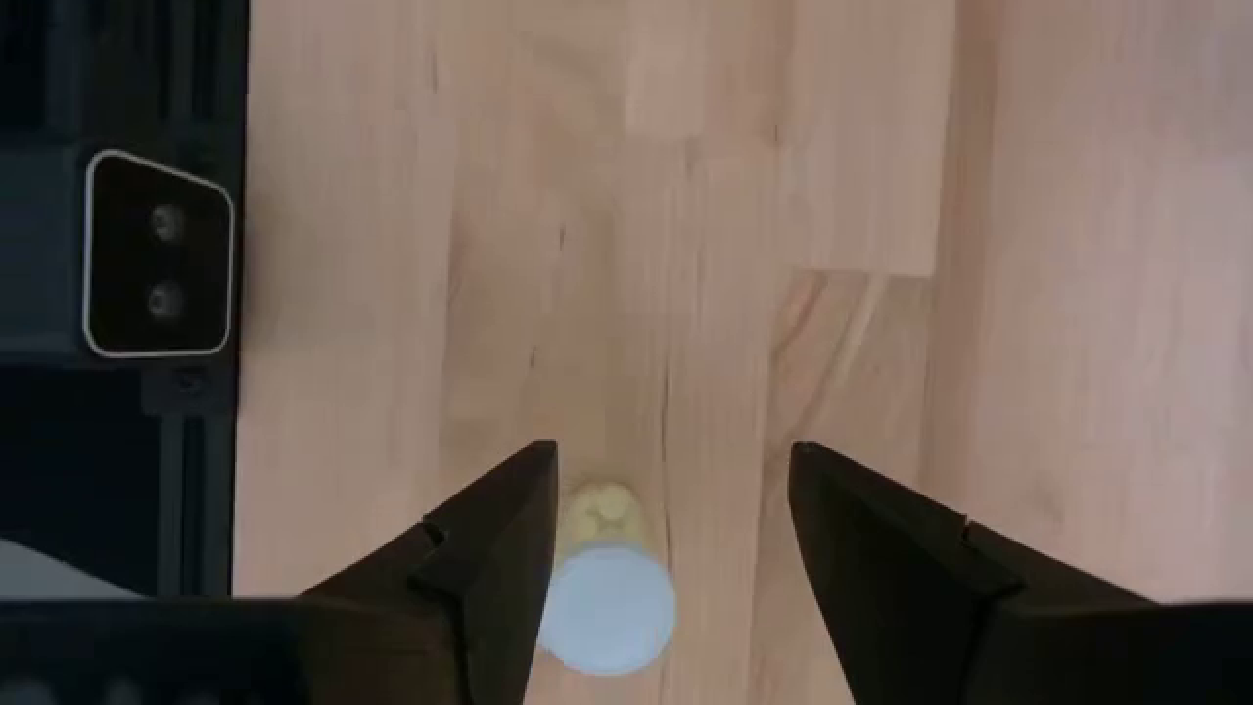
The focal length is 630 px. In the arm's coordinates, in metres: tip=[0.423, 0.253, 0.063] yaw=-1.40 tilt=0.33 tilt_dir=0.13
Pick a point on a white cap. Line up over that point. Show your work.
White cap: at (607, 625)
Spot straight below the gripper: (657, 420)
Error right in the image ≈ -0.012 m
Error up in the image ≈ -0.028 m
Image right, in the arm's axes = (cos(yaw), sin(yaw)) = (cos(-1.40), sin(-1.40)) = (0.170, -0.985)
Image up, in the arm's axes = (-sin(yaw), cos(yaw)) = (0.985, 0.170)
Move = error right × image right + error up × image up = -0.012 × (0.170, -0.985) + (-0.028) × (0.985, 0.170) = (-0.030, 0.007) m
New position = tip + move = (0.423, 0.253) + (-0.030, 0.007) = (0.393, 0.260) m
Distance to move = √((-0.030)² + 0.007²) = 0.031 m
Lined up already (within 0.02 m)? 0.031 ≥ 0.02, so no
